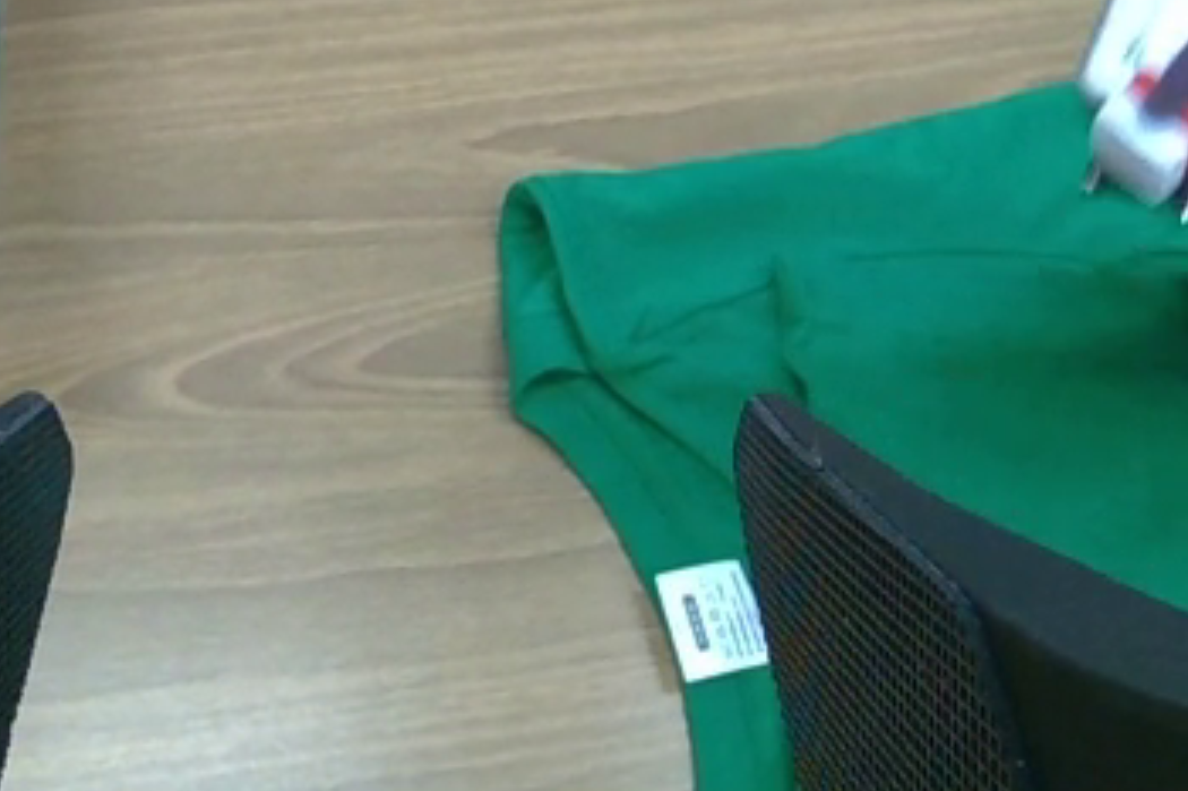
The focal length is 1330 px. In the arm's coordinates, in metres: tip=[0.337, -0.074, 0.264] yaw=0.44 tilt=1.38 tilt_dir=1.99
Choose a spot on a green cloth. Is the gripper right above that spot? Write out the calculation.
Green cloth: at (996, 327)
Where the gripper would land: (364, 760)
Gap right in the image ≈ 0.201 m
Gap up in the image ≈ 0.132 m
Image right, in the arm's axes = (cos(yaw), sin(yaw)) = (cos(0.44), sin(0.44)) = (0.905, 0.426)
Image up, in the arm's axes = (-sin(yaw), cos(yaw)) = (-0.426, 0.905)
Move = gap right · image right + gap up · image up = 0.201 · (0.905, 0.426) + 0.132 · (-0.426, 0.905) = (0.126, 0.205) m
Target = tip + move = (0.337, -0.074) + (0.126, 0.205) = (0.463, 0.131) m
Distance to move = √(0.126² + 0.205²) = 0.241 m
Lined up (within 0.02 m)? 0.241 ≥ 0.02, so no
